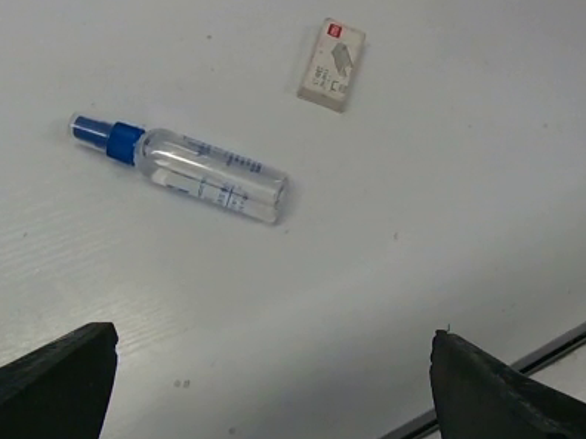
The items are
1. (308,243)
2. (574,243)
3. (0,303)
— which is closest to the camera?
(0,303)

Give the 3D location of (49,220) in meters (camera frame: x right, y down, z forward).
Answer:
(-0.142, 0.001, 0.340)

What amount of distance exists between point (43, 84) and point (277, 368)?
0.731 feet

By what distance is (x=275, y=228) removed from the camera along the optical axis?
1.200 ft

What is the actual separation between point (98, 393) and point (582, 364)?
34.6cm

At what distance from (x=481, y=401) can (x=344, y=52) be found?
31.5 centimetres

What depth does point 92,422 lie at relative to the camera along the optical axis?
13.2cm

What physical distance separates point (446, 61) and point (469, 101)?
0.033 meters

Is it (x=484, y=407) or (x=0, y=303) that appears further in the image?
(x=0, y=303)

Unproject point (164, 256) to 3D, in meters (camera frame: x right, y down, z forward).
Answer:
(-0.077, 0.023, 0.348)

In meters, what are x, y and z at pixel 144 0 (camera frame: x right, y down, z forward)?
(-0.096, -0.140, 0.386)

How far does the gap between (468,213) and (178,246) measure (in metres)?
0.193

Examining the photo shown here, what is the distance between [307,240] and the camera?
0.368 m

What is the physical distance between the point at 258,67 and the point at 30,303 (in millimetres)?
204

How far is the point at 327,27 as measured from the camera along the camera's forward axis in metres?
0.391

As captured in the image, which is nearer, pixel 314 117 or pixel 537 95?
pixel 314 117

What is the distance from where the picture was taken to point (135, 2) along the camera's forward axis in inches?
15.16

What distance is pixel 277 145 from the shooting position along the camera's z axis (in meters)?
0.379

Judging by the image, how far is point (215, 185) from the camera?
0.343m

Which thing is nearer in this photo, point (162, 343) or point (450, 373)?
point (450, 373)

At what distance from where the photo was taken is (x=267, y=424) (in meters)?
0.335

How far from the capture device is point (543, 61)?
436mm

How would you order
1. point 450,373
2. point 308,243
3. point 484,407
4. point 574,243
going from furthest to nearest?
1. point 574,243
2. point 308,243
3. point 450,373
4. point 484,407
